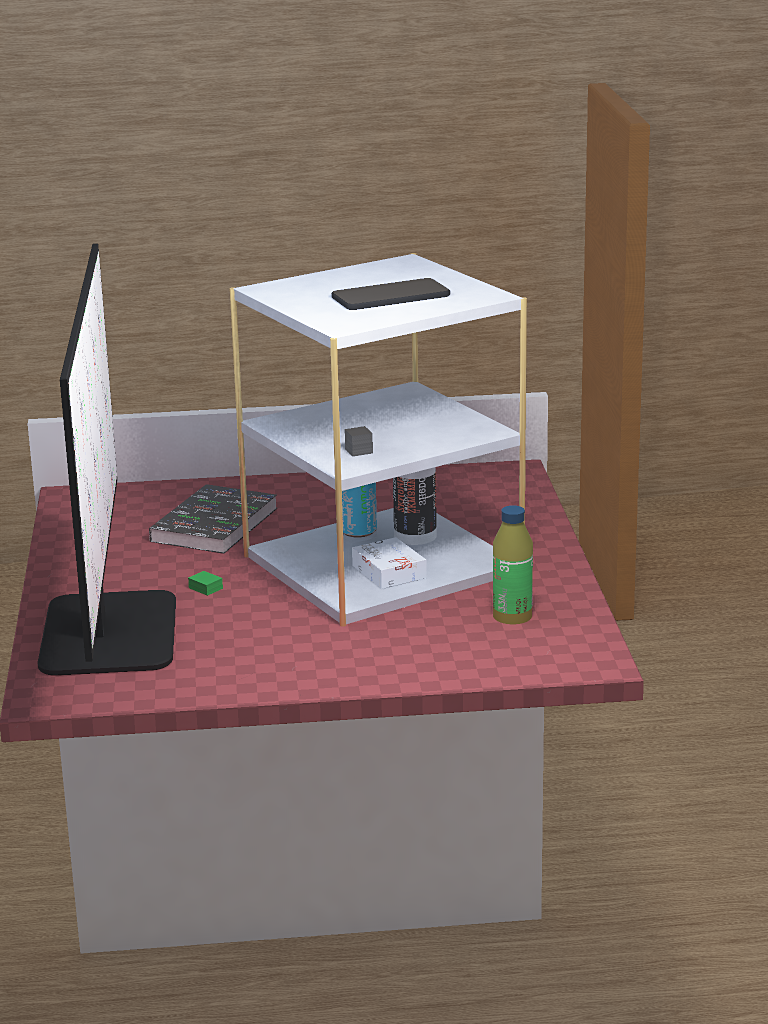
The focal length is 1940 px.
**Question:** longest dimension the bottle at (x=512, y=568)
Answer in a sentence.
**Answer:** The longest visible dimension of the bottle at (x=512, y=568) is 0.5 feet.

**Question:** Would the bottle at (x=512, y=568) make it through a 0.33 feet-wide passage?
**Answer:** yes

